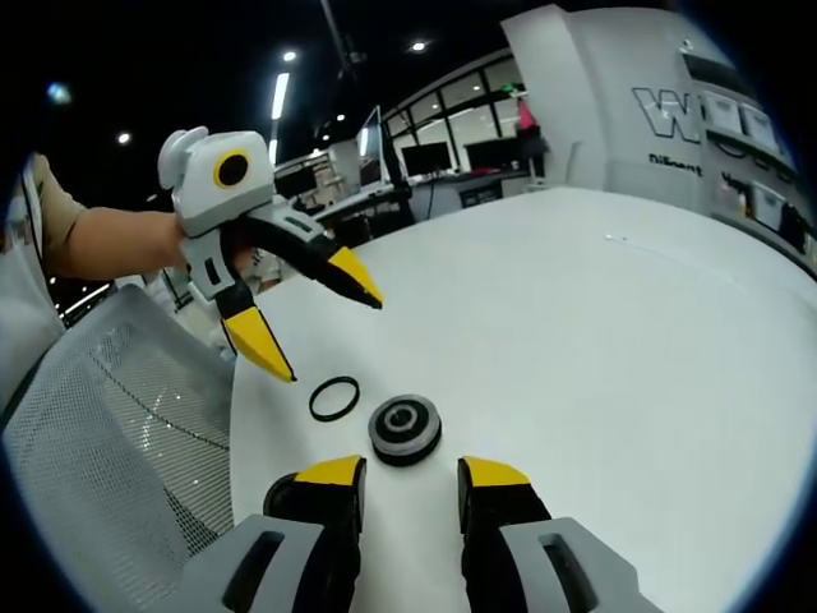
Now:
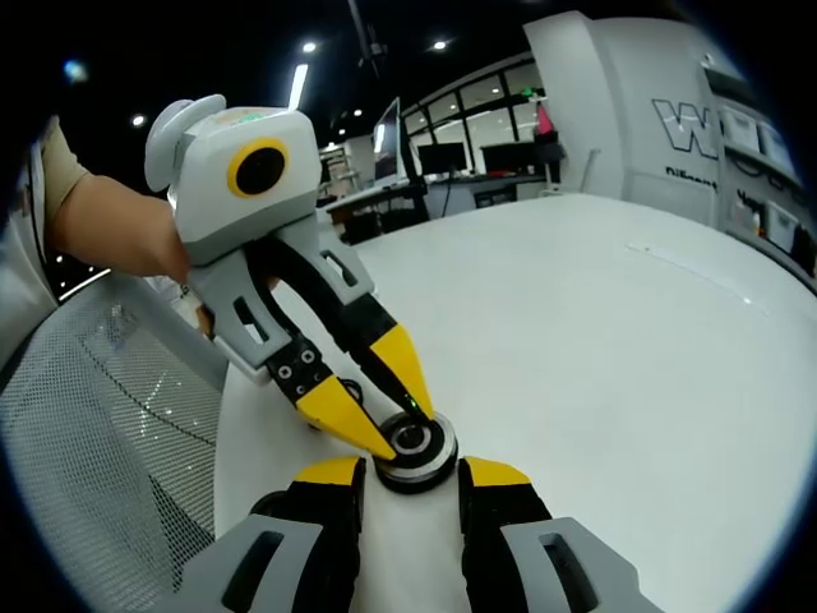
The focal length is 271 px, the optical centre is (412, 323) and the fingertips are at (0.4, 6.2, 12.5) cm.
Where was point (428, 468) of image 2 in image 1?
[417, 442]
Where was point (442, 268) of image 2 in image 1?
[429, 269]
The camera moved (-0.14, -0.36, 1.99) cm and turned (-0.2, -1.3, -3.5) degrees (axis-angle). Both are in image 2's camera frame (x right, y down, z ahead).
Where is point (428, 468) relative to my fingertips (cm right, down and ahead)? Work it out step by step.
Match in image 1: (417, 442)
Lens distortion: too large to triangulate
Depth ≈ 10.6 cm
Right of the camera ≈ 0.7 cm
Down from the camera ≈ 6.3 cm
Offset = (right, down, depth) − fingertips = (0.7, 6.3, 10.6) − (0.4, 6.2, 12.5) = (0.3, 0.1, -1.9) cm
Is that point where the fingertips would close? yes
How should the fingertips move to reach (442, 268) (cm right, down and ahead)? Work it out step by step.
Match in image 1: (429, 269)
Lens distortion: small
With the camera's turn undone = (429, 269) rotated by (0.2, 1.3, 3.5) degrees = (438, 269)
Disparity in x = 438 − 442 = -4 px, too small to triangulate
Depth ≈ 34.2 cm
Right of the camera ≈ 3.9 cm
Down from the camera ≈ -7.1 cm
Offset = (right, down, depth) − fingertips = (3.9, -7.1, 34.2) − (0.4, 6.2, 12.5) = (3.5, -13.3, 21.7) cm
Is that point where the fingertips would close? no
